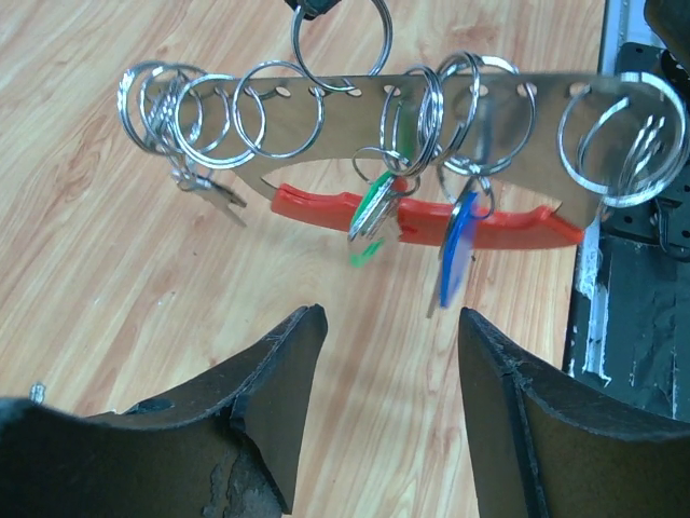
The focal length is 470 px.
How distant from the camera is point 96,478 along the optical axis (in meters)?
0.04

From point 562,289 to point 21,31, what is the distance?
50.5cm

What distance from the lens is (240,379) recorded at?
90 mm

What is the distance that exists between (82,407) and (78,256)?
10.4 cm

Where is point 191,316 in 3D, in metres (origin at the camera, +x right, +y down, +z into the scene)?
(-0.097, 0.037, 0.308)

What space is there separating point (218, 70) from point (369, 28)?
13.9 cm

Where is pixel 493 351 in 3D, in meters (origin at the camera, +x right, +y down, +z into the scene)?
(0.034, 0.021, 0.103)

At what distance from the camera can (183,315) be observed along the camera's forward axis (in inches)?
12.12

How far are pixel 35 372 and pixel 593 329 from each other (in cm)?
34.7

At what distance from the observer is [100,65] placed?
1.369ft

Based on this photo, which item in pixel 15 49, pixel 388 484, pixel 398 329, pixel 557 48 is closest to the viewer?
pixel 388 484

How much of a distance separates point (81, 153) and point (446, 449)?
339mm

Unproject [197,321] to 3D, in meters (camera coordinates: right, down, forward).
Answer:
(-0.093, 0.039, 0.306)

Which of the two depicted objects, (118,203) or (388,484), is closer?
(388,484)

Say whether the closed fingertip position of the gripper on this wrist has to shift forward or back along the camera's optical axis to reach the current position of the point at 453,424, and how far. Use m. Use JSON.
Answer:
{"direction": "forward", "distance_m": 0.117}

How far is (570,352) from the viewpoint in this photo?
0.28 meters

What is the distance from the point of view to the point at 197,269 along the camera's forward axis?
32.3cm

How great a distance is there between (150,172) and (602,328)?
0.34 m

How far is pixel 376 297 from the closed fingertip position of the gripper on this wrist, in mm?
157

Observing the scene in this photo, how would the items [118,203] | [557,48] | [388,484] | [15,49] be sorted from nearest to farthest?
1. [388,484]
2. [118,203]
3. [557,48]
4. [15,49]

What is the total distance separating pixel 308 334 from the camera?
133mm

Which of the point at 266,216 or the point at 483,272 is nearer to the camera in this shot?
the point at 483,272

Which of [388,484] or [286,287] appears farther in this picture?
[286,287]

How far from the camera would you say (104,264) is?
0.33 meters

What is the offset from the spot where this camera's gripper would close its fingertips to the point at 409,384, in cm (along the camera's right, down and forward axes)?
(2.6, 5.7, 13.0)

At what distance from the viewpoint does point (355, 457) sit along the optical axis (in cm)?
26.2

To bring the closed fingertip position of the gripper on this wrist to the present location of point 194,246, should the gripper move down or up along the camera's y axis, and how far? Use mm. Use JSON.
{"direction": "up", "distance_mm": 27}
